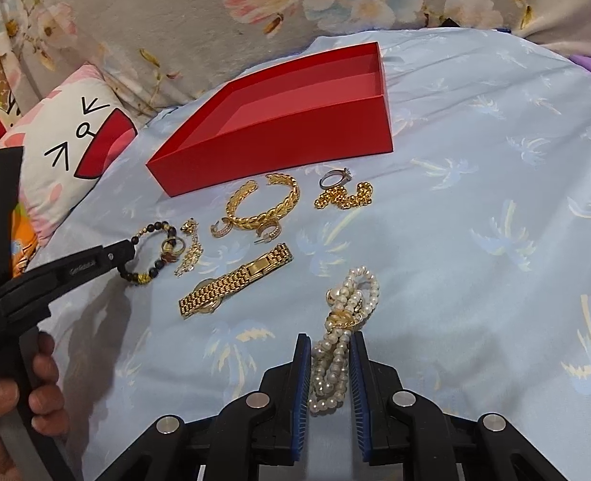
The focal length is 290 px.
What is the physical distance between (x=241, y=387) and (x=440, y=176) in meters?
0.181

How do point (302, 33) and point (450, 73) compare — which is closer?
point (450, 73)

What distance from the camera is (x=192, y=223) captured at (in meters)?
0.245

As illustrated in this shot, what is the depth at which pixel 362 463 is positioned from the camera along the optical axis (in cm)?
8.9

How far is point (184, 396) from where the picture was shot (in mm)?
138

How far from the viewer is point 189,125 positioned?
1.142 feet

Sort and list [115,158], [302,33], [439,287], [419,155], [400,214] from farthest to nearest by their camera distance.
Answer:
[115,158] > [302,33] > [419,155] > [400,214] > [439,287]

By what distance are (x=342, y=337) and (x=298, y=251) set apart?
0.071 meters

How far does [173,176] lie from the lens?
0.938ft

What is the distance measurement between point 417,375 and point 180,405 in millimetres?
124

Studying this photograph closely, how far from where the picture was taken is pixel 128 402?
0.483ft

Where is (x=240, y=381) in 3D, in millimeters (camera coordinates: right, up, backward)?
(-29, -69, -134)

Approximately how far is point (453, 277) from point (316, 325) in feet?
0.241

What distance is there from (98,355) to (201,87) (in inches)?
24.83

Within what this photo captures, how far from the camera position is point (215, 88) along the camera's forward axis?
1.920 ft

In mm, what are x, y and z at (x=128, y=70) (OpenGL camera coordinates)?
(-426, 430, -562)

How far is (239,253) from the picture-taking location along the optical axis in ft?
0.659

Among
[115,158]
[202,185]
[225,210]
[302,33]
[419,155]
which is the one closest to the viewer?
[419,155]

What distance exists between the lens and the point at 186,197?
11.60 inches

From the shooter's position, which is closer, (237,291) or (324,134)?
(237,291)

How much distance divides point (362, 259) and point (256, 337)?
0.072m

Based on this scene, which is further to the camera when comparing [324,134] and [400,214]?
[324,134]

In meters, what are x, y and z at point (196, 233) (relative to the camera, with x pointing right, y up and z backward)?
(-0.084, 0.007, -0.240)
